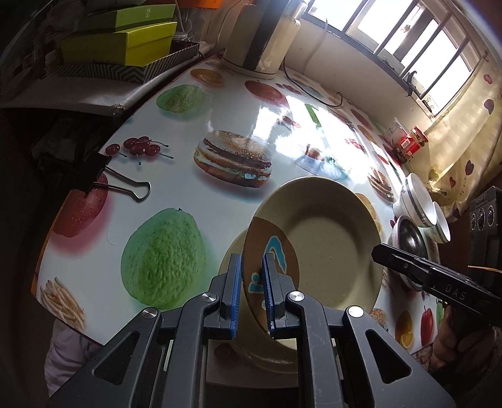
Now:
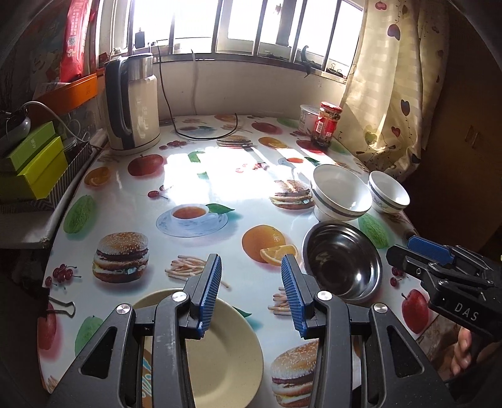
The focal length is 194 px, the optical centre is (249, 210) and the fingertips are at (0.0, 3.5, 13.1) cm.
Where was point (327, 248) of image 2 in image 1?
[403, 241]
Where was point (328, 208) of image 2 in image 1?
[414, 209]
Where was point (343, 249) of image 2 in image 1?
[410, 248]
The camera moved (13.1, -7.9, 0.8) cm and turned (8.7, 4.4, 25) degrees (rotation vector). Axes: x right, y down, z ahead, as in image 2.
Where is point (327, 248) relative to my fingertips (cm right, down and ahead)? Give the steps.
Same point in image 1: (403, 241)
Lens distortion: too large to triangulate
Estimated depth ~ 26.6 cm
Right of the camera ~ 11.5 cm
Down from the camera ~ 5.5 cm
From the fingertips = (right, down, depth) - fingertips = (11.5, 5.5, 26.6) - (0.0, 3.5, 13.1) = (11.5, 2.0, 13.5) cm
If I closed now, would that point be between the fingertips? no
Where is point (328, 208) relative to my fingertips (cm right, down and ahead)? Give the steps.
Same point in image 1: (414, 209)
Lens distortion: too large to triangulate
Estimated depth ~ 26.4 cm
Right of the camera ~ 11.4 cm
Down from the camera ~ -0.3 cm
From the fingertips = (right, down, depth) - fingertips = (11.4, -0.3, 26.4) - (0.0, 3.5, 13.1) = (11.4, -3.8, 13.3) cm
If I closed now, would that point be between the fingertips? no
